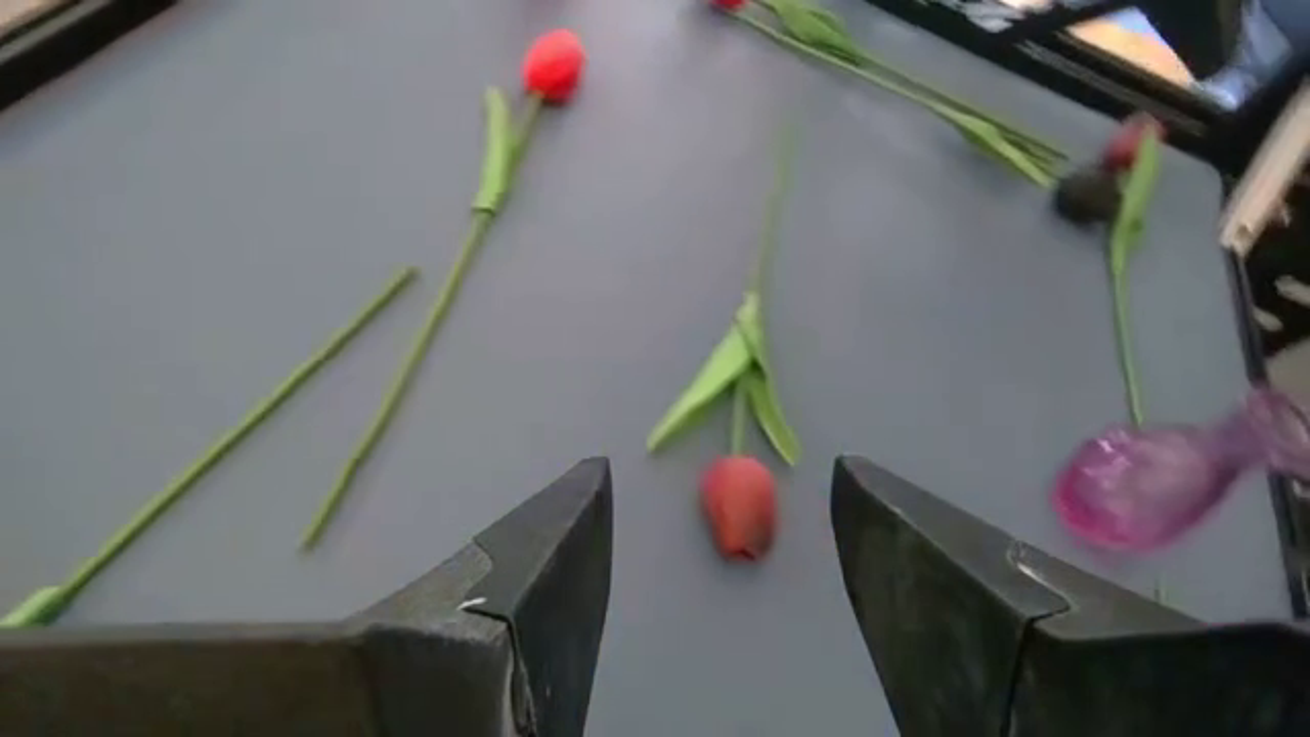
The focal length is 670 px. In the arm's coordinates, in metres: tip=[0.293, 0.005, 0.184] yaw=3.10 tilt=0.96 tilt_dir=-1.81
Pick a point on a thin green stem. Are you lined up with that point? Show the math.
Thin green stem: pixel (402, 379)
Spot straight below the gripper: (563, 676)
Offset right in the image ≈ -0.085 m
Offset up in the image ≈ 0.121 m
Image right, in the arm's axes = (cos(yaw), sin(yaw)) = (cos(3.10), sin(3.10)) = (-0.999, 0.042)
Image up, in the arm's axes = (-sin(yaw), cos(yaw)) = (-0.042, -0.999)
Move = offset right * image right + offset up * image up = -0.085 * (-0.999, 0.042) + 0.121 * (-0.042, -0.999) = (0.080, -0.124) m
Target = tip + move = (0.293, 0.005) + (0.080, -0.124) = (0.373, -0.119) m
Length of the move = sqrt(0.080^2 + (-0.124)^2) = 0.148 m
Lined up (within 0.02 m)? 0.148 >= 0.02, so no
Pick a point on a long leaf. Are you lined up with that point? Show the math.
Long leaf: pixel (729, 361)
Spot straight below the gripper: (563, 676)
Offset right in the image ≈ 0.071 m
Offset up in the image ≈ 0.150 m
Image right, in the arm's axes = (cos(yaw), sin(yaw)) = (cos(3.10), sin(3.10)) = (-0.999, 0.042)
Image up, in the arm's axes = (-sin(yaw), cos(yaw)) = (-0.042, -0.999)
Move = offset right * image right + offset up * image up = 0.071 * (-0.999, 0.042) + 0.150 * (-0.042, -0.999) = (-0.077, -0.147) m
Target = tip + move = (0.293, 0.005) + (-0.077, -0.147) = (0.216, -0.142) m
Length of the move = sqrt((-0.077)^2 + (-0.147)^2) = 0.166 m
Lined up (within 0.02 m)? 0.166 >= 0.02, so no
